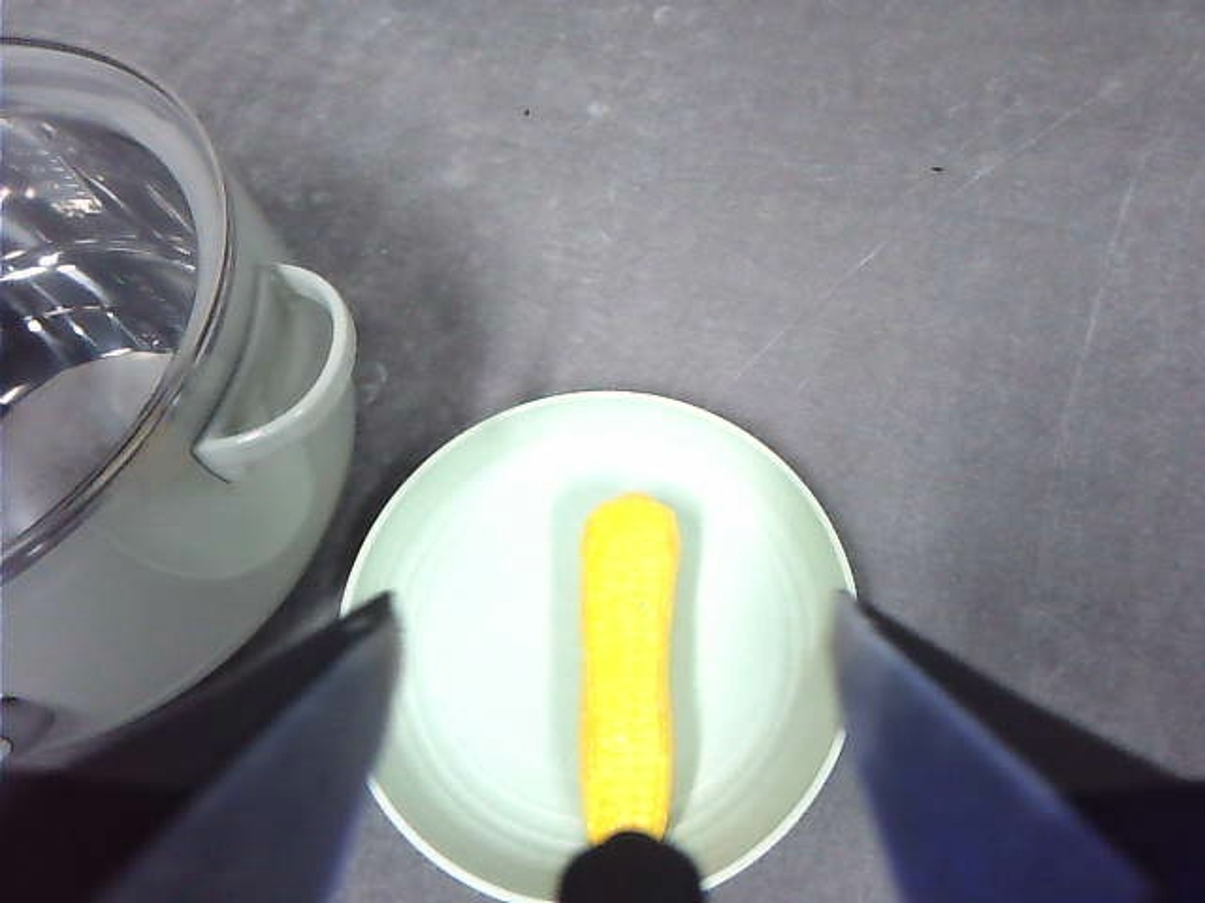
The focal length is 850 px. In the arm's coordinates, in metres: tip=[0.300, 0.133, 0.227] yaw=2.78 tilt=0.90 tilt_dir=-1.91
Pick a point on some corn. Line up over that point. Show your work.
Corn: at (626, 659)
Where the gripper would land: (627, 793)
Offset right in the picture ≈ 0.000 m
Offset up in the picture ≈ 0.044 m
Picture right, in the arm's axes = (cos(yaw), sin(yaw)) = (cos(2.78), sin(2.78)) = (-0.935, 0.354)
Picture up, in the arm's axes = (-sin(yaw), cos(yaw)) = (-0.354, -0.935)
Move = offset right × picture right + offset up × picture up = 0.000 × (-0.935, 0.354) + 0.044 × (-0.354, -0.935) = (-0.016, -0.041) m
Goal = tip + move = (0.300, 0.133) + (-0.016, -0.041) = (0.284, 0.092) m
Length of the move = √((-0.016)² + (-0.041)²) = 0.044 m
Lined up to begin with (within 0.02 m)? 0.044 ≥ 0.02, so no
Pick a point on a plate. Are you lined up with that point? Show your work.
Plate: at (473, 623)
Where the gripper would land: (627, 793)
Offset right in the picture ≈ -0.064 m
Offset up in the picture ≈ 0.069 m
Picture right, in the arm's axes = (cos(yaw), sin(yaw)) = (cos(2.78), sin(2.78)) = (-0.935, 0.354)
Picture up, in the arm's axes = (-sin(yaw), cos(yaw)) = (-0.354, -0.935)
Move = offset right × picture right + offset up × picture up = -0.064 × (-0.935, 0.354) + 0.069 × (-0.354, -0.935) = (0.035, -0.087) m
Goal = tip + move = (0.300, 0.133) + (0.035, -0.087) = (0.335, 0.046) m
Length of the move = √(0.035² + (-0.087)²) = 0.094 m
Lined up (within 0.02 m)? 0.094 ≥ 0.02, so no
